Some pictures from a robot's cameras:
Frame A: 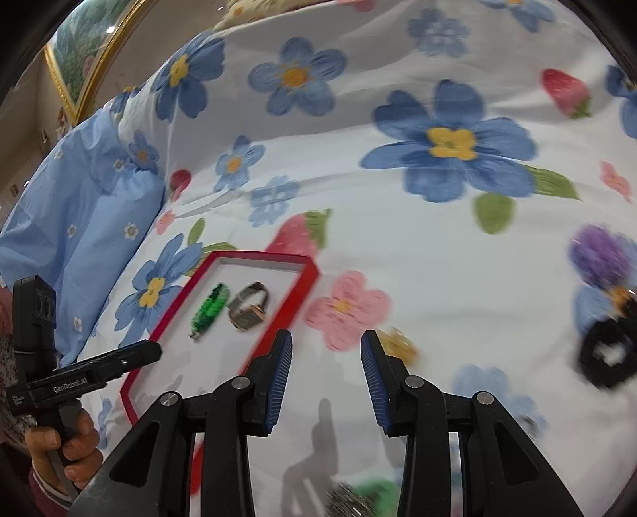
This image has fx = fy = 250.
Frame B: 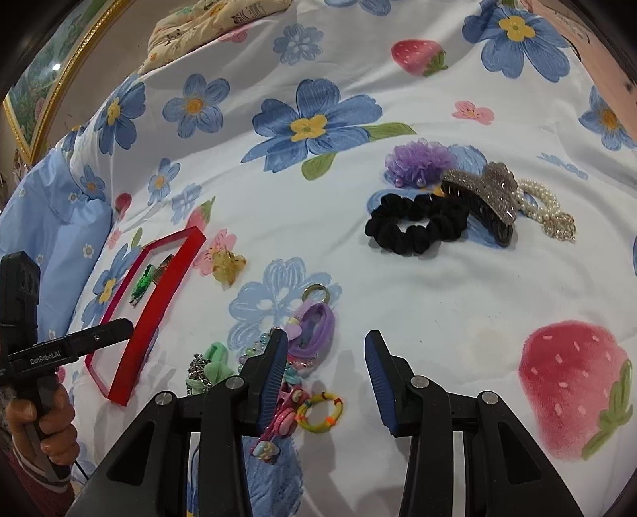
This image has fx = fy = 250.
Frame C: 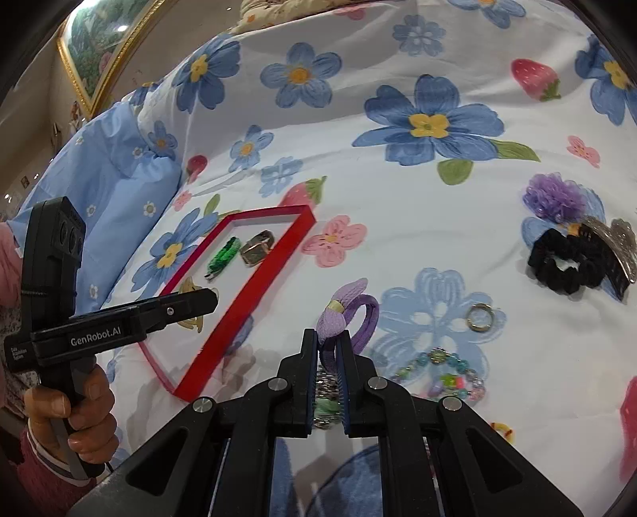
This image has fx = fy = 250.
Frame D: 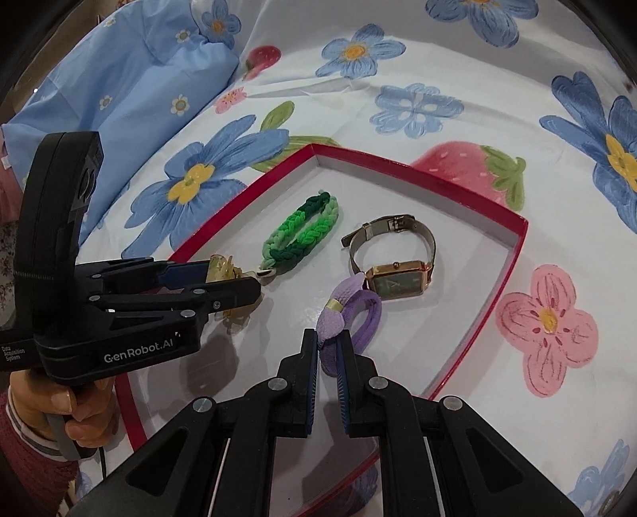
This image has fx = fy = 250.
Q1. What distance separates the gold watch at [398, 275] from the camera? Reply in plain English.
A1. It's roughly 12.9 cm from the lens.

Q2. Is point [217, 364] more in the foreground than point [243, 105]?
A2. Yes

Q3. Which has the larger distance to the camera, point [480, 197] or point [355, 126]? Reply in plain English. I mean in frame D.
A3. I think point [355, 126].

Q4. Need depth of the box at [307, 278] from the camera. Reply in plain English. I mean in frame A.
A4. That's 25.4 cm.

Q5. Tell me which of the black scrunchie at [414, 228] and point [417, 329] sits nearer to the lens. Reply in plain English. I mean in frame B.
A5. Point [417, 329] is closest.

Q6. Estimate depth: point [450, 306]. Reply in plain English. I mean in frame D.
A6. The depth is 12.9 cm.

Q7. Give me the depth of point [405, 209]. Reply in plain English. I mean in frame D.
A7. Roughly 17.6 cm.

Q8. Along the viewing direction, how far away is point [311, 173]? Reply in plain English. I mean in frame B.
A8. The camera is 32.4 cm from point [311, 173].

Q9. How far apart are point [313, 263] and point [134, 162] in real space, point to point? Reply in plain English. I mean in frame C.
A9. They're about 89.6 cm apart.

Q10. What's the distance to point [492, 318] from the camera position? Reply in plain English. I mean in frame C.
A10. Roughly 15.7 cm from the viewpoint.

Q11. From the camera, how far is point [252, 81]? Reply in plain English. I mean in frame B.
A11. About 40.1 cm.

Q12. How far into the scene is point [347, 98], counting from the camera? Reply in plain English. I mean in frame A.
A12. I'd estimate 34.4 cm.

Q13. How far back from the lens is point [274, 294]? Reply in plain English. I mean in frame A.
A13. Close to 28.4 cm.

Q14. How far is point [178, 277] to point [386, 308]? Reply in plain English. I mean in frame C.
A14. About 35.4 cm, straight-line.

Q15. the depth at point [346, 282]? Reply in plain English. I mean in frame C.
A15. That's 24.0 cm.

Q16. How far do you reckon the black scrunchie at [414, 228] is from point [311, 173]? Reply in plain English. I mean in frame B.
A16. Somewhere around 19.9 cm.

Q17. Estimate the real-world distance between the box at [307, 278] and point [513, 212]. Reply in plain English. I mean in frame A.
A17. That's roughly 24.2 cm.

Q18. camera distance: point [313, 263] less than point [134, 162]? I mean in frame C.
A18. Yes

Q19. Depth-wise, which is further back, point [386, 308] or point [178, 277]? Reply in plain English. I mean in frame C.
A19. It would be point [178, 277].

